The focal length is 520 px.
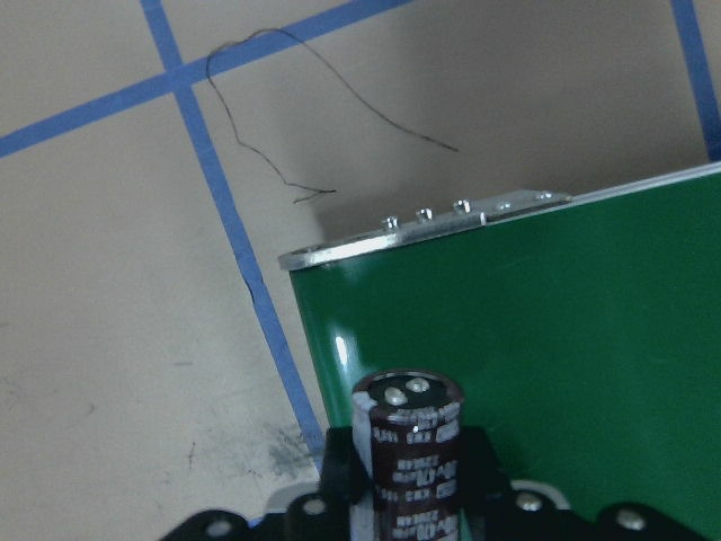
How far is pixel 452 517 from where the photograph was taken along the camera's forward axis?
14.0 centimetres

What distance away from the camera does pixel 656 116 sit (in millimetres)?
256

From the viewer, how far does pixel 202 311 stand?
28.1 centimetres

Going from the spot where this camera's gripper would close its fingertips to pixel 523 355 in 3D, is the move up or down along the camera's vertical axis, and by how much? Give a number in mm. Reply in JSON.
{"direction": "up", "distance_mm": 24}

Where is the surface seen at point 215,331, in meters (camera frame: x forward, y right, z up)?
(0.282, -0.081, -0.034)

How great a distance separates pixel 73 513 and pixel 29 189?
187 mm

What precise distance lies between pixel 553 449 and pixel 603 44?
19.1 cm

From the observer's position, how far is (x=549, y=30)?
25.2 cm

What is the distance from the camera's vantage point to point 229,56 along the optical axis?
0.260 m

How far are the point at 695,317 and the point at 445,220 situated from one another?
0.105m

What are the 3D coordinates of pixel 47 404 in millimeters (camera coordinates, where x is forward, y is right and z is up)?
(292, -179, -76)

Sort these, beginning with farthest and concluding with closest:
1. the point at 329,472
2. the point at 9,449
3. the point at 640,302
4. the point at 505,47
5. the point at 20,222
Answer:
the point at 9,449, the point at 20,222, the point at 505,47, the point at 640,302, the point at 329,472

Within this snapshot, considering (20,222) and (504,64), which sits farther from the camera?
(20,222)

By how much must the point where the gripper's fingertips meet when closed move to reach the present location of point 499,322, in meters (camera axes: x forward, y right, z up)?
(0.045, 0.041, 0.037)

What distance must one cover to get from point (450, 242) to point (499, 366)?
0.177ft

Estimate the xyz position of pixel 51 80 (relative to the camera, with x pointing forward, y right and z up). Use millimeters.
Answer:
(264, -160, 96)

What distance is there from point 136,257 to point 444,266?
0.557 feet

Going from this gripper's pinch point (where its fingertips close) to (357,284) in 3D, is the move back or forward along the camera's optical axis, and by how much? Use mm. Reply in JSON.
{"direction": "forward", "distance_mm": 44}

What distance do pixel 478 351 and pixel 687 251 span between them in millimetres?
88

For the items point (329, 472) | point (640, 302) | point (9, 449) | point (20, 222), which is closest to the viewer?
point (329, 472)

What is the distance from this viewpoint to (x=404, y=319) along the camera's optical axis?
0.206m

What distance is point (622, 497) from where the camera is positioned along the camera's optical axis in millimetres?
214

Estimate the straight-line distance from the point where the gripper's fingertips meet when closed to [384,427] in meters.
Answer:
0.034

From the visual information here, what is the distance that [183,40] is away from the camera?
0.259 metres

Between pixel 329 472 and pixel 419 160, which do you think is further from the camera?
pixel 419 160

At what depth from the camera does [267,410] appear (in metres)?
0.288

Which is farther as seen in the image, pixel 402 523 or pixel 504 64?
pixel 504 64
